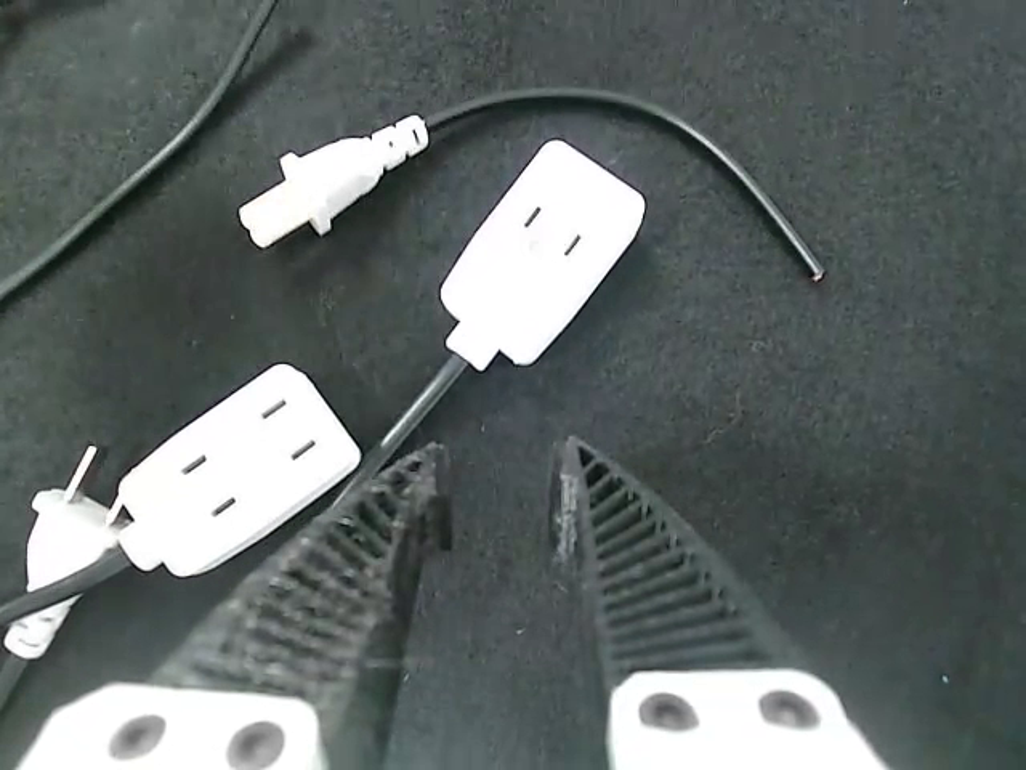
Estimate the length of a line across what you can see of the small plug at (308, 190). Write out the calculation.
True size ≈ 4.3 cm
Edges: (252, 239), (378, 130)
Apparent size = √((378 - 252)² + (239 - 130)²) = 167 px
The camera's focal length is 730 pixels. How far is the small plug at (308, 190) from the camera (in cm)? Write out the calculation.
Distance from the camera = focal length × true size / apparent size = 730 × 4.3 / 167 = 18.8 cm
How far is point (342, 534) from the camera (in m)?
0.108
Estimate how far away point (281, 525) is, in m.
0.181
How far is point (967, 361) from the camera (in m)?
0.183
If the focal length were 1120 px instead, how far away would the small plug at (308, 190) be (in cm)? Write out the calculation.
Distance from the camera = focal length × true size / apparent size = 1120 × 4.3 / 167 = 28.8 cm
